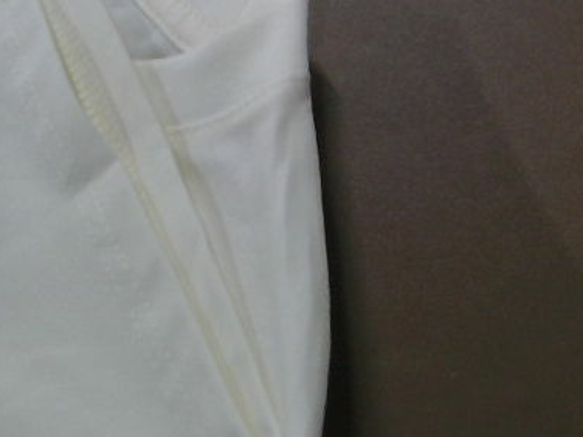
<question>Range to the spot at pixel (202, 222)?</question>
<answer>21.5 cm.</answer>
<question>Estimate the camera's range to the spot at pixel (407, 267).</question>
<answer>19.5 cm.</answer>
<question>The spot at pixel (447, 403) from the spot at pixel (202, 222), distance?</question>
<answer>8.4 cm.</answer>
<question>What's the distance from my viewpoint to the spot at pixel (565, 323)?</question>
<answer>18.9 cm.</answer>
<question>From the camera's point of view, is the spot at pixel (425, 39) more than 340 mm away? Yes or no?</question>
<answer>No.</answer>
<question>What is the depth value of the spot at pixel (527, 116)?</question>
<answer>19.0 cm.</answer>
